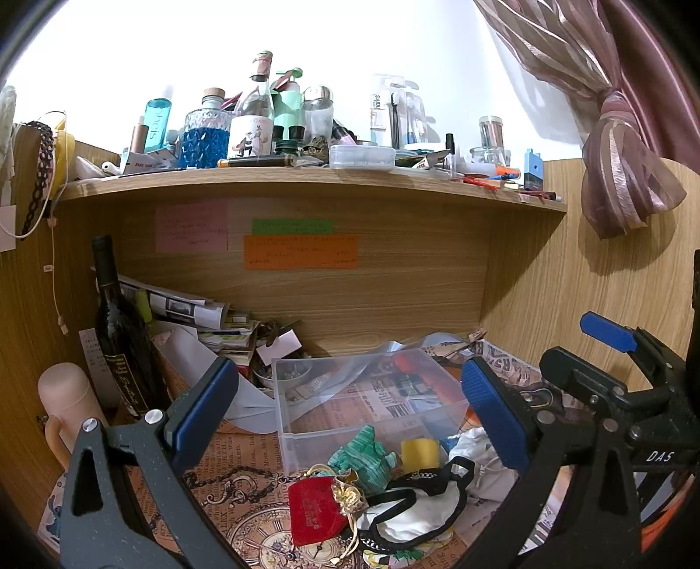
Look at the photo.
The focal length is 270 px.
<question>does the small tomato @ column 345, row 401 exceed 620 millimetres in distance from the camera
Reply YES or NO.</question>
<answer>not found</answer>
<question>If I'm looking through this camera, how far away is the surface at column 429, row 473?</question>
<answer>around 214 millimetres</answer>
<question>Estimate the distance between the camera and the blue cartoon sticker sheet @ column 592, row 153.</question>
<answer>no blue cartoon sticker sheet visible</answer>
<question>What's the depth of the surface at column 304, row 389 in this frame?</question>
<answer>around 419 millimetres</answer>
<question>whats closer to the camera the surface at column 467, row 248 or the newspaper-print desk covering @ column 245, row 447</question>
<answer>the newspaper-print desk covering @ column 245, row 447</answer>
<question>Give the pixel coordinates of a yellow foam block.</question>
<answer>column 419, row 454</answer>
